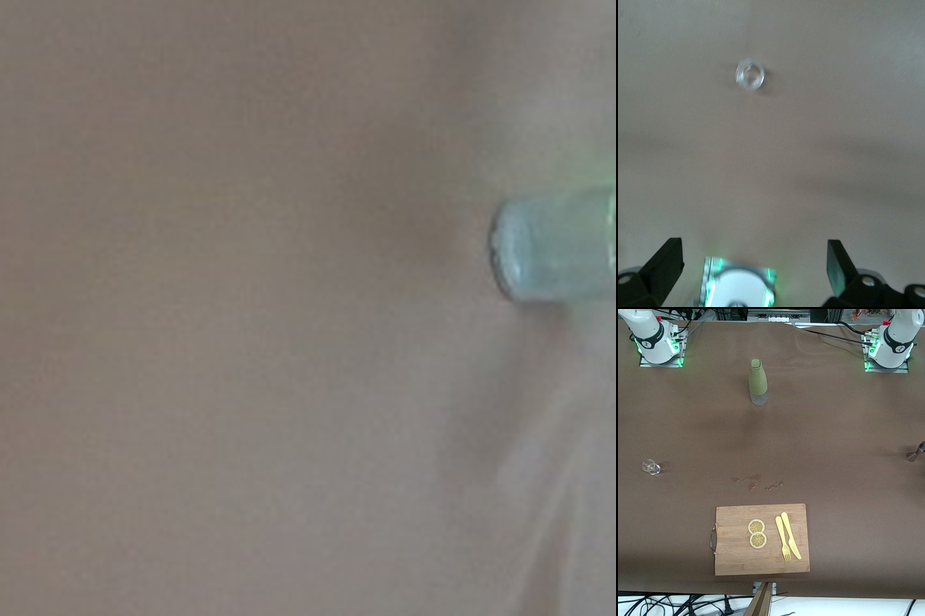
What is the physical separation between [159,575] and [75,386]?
10.2 centimetres

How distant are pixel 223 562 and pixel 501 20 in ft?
1.475

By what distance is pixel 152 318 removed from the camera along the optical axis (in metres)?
0.564

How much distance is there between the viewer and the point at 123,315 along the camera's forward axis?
1.795ft

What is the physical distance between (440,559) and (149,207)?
13.11 inches

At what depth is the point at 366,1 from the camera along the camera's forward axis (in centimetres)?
72.0

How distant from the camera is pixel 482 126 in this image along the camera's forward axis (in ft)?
2.741

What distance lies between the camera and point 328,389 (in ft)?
2.233

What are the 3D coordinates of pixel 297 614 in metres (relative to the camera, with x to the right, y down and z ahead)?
(-0.007, 0.160, 0.650)

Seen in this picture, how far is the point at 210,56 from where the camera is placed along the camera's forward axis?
1.971ft

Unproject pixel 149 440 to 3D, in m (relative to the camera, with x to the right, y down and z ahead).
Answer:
(-0.073, 0.060, 0.560)

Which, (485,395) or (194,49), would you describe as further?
(485,395)

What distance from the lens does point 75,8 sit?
1.726ft

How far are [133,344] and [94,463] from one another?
5.7cm

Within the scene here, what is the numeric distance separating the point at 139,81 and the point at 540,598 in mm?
516

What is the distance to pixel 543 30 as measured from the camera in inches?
36.29

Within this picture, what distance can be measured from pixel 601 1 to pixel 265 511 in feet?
1.881

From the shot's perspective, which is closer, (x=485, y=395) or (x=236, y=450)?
(x=236, y=450)

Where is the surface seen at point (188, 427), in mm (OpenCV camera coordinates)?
(-57, 57, 582)

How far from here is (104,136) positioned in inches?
21.24
